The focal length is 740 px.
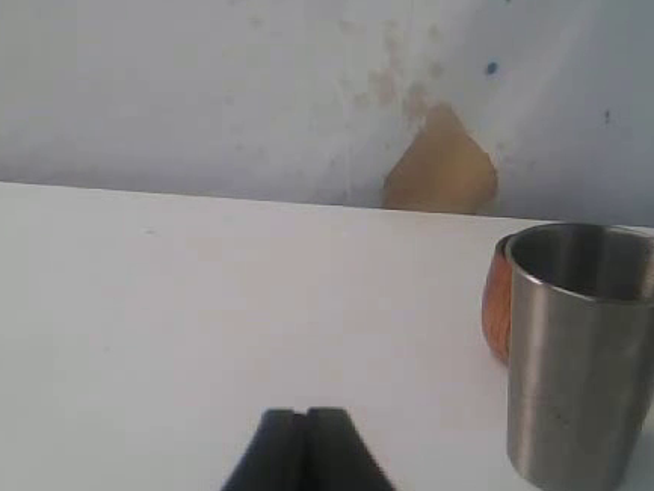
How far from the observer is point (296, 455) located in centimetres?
9.7

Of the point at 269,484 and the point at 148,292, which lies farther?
the point at 148,292

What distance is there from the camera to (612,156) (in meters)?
0.698

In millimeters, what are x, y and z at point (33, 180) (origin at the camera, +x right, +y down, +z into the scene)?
(-308, -68, 772)

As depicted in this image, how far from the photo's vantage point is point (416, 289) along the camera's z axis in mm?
574

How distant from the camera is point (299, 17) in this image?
67.3cm

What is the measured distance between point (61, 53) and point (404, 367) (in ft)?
1.528

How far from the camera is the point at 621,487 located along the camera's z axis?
38.7 centimetres

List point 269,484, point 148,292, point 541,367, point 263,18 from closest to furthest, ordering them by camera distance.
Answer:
point 269,484, point 541,367, point 148,292, point 263,18

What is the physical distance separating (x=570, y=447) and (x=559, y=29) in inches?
16.39

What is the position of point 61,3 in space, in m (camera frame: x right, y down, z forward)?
(-0.248, -0.225, 0.690)

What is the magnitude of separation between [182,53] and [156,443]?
419mm

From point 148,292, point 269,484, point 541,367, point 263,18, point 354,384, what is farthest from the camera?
point 263,18

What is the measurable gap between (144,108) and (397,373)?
15.85 inches

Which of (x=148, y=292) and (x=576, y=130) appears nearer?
(x=148, y=292)

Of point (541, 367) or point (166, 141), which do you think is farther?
point (166, 141)

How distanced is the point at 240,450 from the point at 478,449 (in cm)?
12.8

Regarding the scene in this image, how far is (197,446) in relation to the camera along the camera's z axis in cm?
39.6

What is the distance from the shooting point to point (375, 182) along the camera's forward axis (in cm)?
73.2

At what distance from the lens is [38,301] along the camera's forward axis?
0.527m

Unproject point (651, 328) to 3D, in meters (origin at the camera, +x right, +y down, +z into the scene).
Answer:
(0.135, 0.035, 0.320)

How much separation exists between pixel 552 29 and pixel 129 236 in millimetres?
406

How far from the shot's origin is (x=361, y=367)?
472 millimetres
